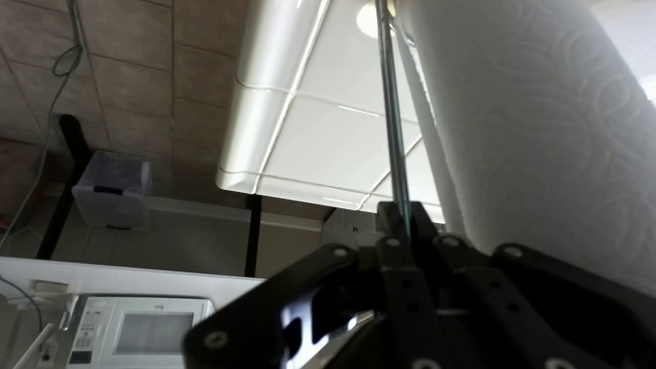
What is the depth value of the spot at (231, 28)?
Options: 2.9 m | 1.3 m | 6.1 m | 0.6 m
1.3 m
I want to know how far the spot at (11, 88) is from the camera.
Options: 2.4 m | 1.5 m
1.5 m
From the viewpoint of this shot, is the spot at (399, 275) under 0.21 m away?
Options: Yes | No
Yes
is the spot at (114, 277) further away than 0.8 m from cam
Options: No | Yes
Yes
